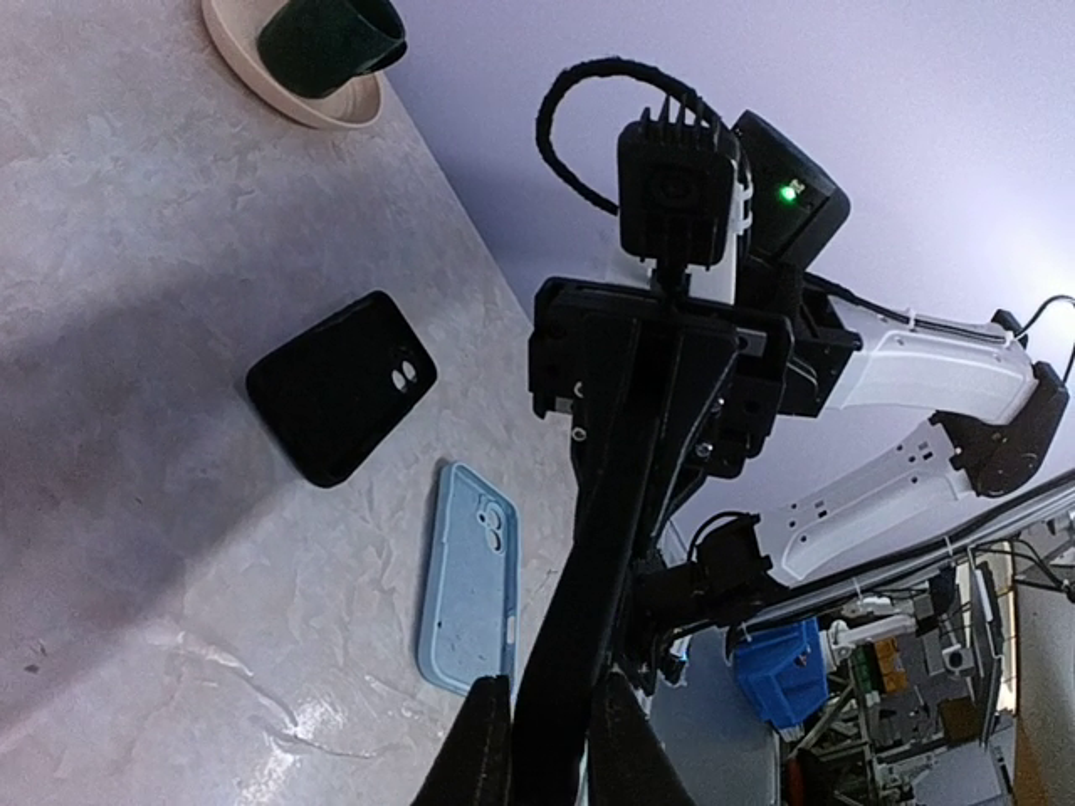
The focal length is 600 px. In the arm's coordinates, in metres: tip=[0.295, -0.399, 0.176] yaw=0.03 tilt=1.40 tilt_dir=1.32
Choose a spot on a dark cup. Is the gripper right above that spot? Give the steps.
Dark cup: at (301, 57)
Going straight down, the gripper lands at: (151, 733)
Error right in the image ≈ -0.118 m (as if seen from straight overhead; perspective puts the point's pixel right of the landing spot)
Error up in the image ≈ 0.405 m
Image right, in the arm's axes = (cos(yaw), sin(yaw)) = (cos(0.03), sin(0.03)) = (1.000, 0.030)
Image up, in the arm's axes = (-sin(yaw), cos(yaw)) = (-0.030, 1.000)
Move = error right × image right + error up × image up = -0.118 × (1.000, 0.030) + 0.405 × (-0.030, 1.000) = (-0.130, 0.401) m
New position = tip + move = (0.295, -0.399) + (-0.130, 0.401) = (0.165, 0.002) m
Distance to move = √((-0.130)² + 0.401²) = 0.422 m
Lined up (within 0.02 m)? 0.422 ≥ 0.02, so no
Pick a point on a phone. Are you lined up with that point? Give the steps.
Phone: at (580, 605)
Going straight down, the gripper lands at: (151, 733)
Error right in the image ≈ -0.004 m
Error up in the image ≈ 0.015 m
Image right, in the arm's axes = (cos(yaw), sin(yaw)) = (cos(0.03), sin(0.03)) = (1.000, 0.030)
Image up, in the arm's axes = (-sin(yaw), cos(yaw)) = (-0.030, 1.000)
Move = error right × image right + error up × image up = -0.004 × (1.000, 0.030) + 0.015 × (-0.030, 1.000) = (-0.004, 0.015) m
New position = tip + move = (0.295, -0.399) + (-0.004, 0.015) = (0.291, -0.384) m
Distance to move = √((-0.004)² + 0.015²) = 0.016 m
Lined up (within 0.02 m)? 0.016 < 0.02, so yes
